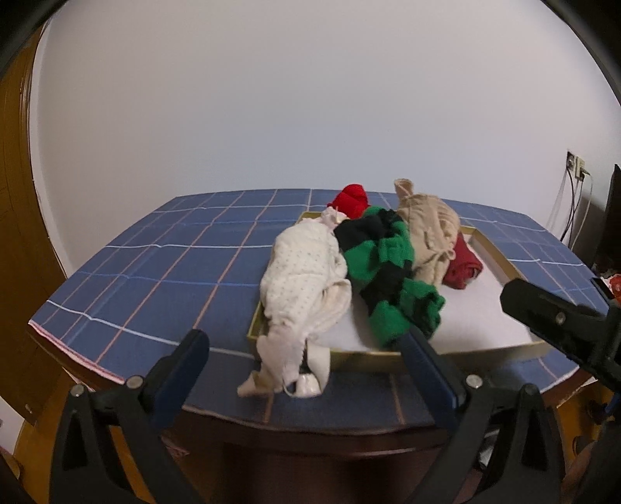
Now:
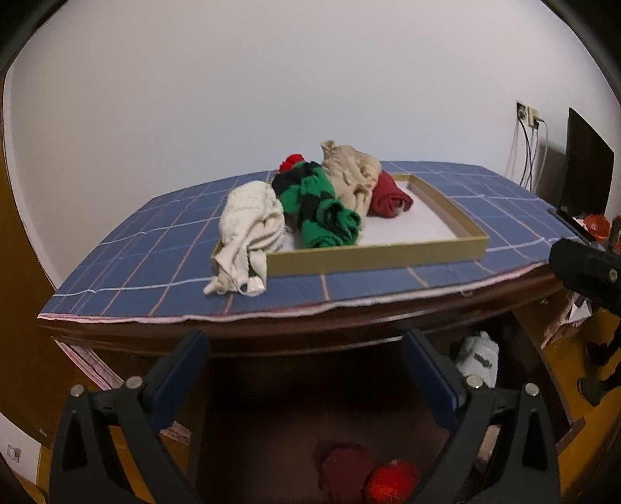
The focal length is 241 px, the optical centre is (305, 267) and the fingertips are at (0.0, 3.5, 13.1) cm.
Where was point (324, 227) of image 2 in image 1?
[408, 319]
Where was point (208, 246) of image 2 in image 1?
[235, 292]
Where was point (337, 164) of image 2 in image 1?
[420, 218]
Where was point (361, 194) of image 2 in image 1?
[441, 263]
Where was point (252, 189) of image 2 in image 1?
[313, 239]
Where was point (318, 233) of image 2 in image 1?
[401, 327]
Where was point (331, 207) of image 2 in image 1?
[425, 297]
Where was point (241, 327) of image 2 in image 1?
[286, 441]
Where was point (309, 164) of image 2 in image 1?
[386, 212]
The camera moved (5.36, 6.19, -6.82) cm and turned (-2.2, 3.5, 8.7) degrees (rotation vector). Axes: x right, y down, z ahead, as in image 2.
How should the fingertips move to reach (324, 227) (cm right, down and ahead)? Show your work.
In image 1: (408, 319)
Lens distortion: too large to triangulate
Estimated depth ~ 24.5 cm
Right of the camera = (x - centre x) * depth / focal length = (324 - 305) * 24.5 / 241 = 1.9 cm
Down from the camera = (y - centre y) * depth / focal length = (227 - 267) * 24.5 / 241 = -4.1 cm
Offset = (right, down, depth) - fingertips = (1.9, -4.1, 24.5) - (0.0, 3.5, 13.1) = (1.9, -7.6, 11.4) cm
If I closed now, would that point be between the fingertips? no
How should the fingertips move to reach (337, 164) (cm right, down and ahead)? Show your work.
In image 1: (420, 218)
Lens distortion: too large to triangulate
Estimated depth ~ 30.3 cm
Right of the camera ~ 4.3 cm
Down from the camera ~ -14.0 cm
Offset = (right, down, depth) - fingertips = (4.3, -14.0, 30.3) - (0.0, 3.5, 13.1) = (4.3, -17.5, 17.2) cm
If I closed now, would that point be between the fingertips? no
